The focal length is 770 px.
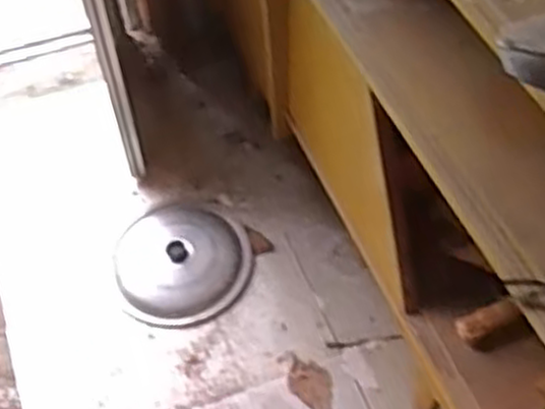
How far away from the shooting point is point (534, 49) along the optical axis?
0.497 m

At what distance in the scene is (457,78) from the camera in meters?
1.086

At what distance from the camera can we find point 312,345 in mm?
1452

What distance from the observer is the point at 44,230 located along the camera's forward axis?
5.398 ft

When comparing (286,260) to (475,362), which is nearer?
(475,362)

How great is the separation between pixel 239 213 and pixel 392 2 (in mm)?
677

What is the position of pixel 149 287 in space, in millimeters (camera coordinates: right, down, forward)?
(-247, 167, 1547)

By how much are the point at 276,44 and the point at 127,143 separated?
1.655 ft

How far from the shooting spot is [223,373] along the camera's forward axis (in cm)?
143.0

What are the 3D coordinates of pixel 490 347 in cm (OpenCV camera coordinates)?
(33.4, 21.9, 117.9)

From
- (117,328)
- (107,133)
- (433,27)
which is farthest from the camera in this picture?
(107,133)

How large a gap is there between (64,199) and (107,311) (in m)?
0.306

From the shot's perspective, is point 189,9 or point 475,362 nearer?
point 475,362

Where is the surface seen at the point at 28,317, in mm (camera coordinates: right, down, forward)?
(-488, 227, 1538)

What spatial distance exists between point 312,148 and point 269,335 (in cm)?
37.2

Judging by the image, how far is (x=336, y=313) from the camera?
1493 mm

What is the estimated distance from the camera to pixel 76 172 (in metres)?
1.737

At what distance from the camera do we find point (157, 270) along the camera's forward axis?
61.50 inches

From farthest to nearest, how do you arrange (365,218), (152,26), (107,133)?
(152,26)
(107,133)
(365,218)

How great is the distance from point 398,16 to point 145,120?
81.1 centimetres

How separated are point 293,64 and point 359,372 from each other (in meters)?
0.569

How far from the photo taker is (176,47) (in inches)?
79.27

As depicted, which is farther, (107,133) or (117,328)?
(107,133)
